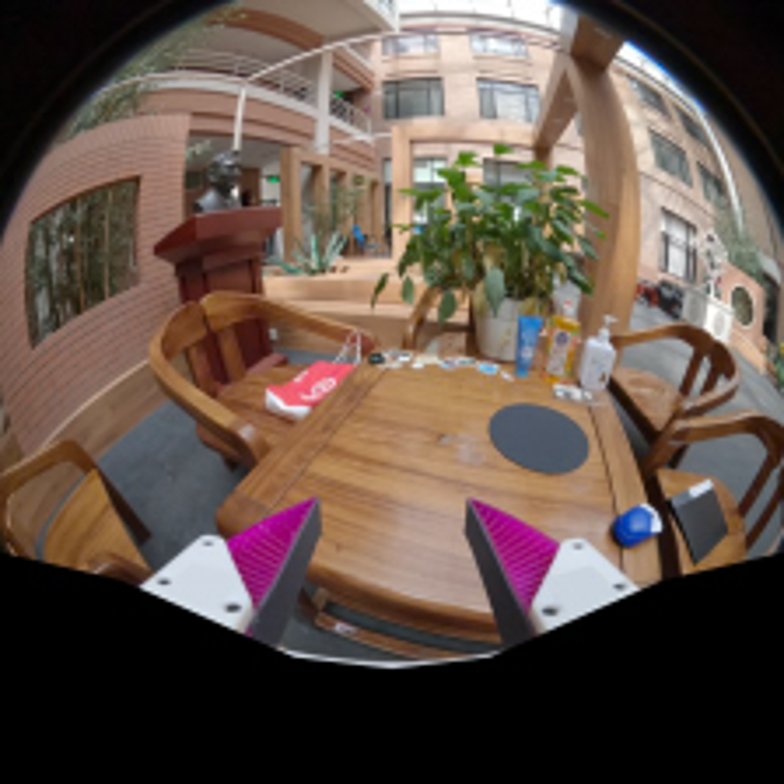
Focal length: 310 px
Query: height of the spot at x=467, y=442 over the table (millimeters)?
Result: 0
